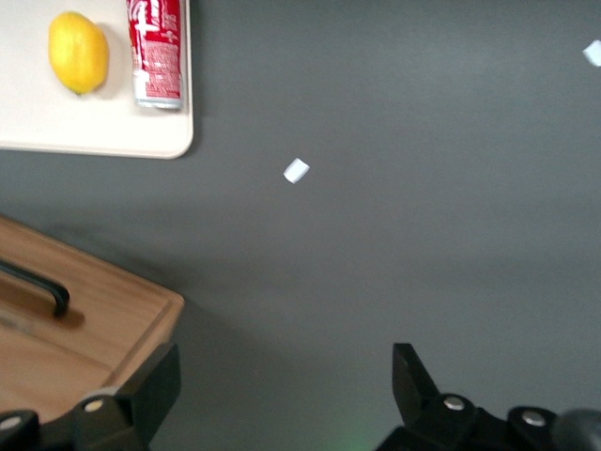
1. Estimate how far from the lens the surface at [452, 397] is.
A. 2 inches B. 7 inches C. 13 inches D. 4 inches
D
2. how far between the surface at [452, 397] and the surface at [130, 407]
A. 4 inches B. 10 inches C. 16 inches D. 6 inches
A
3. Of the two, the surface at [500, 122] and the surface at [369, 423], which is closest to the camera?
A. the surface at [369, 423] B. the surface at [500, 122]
B
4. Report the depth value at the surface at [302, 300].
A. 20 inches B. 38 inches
A
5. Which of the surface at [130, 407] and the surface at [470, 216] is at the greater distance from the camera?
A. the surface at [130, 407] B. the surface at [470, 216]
B
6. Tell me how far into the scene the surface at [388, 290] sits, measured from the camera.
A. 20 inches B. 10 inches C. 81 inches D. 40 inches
A
